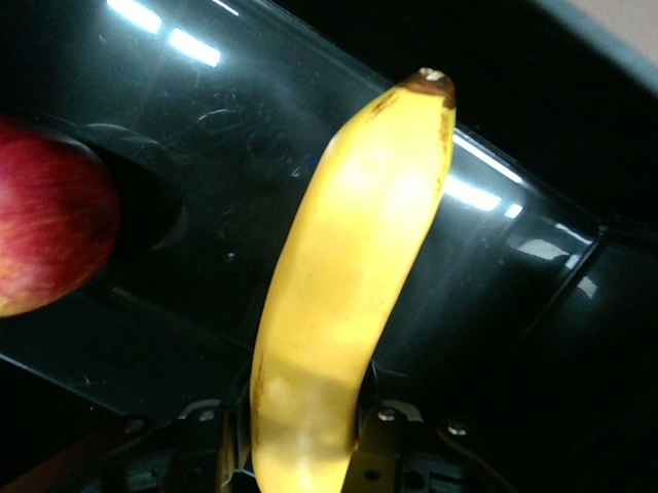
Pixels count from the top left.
<question>Of the apple near (47, 236) and the glossy box floor near (206, 123), is the latter farther from the camera?</question>
<answer>Yes.</answer>
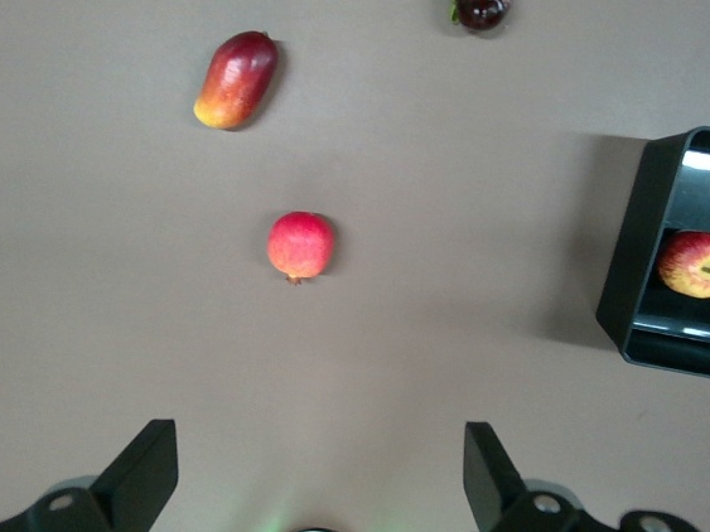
<question>Of the box near (641, 247) and point (348, 241), is the latter farther from the camera?</question>
<answer>Yes.</answer>
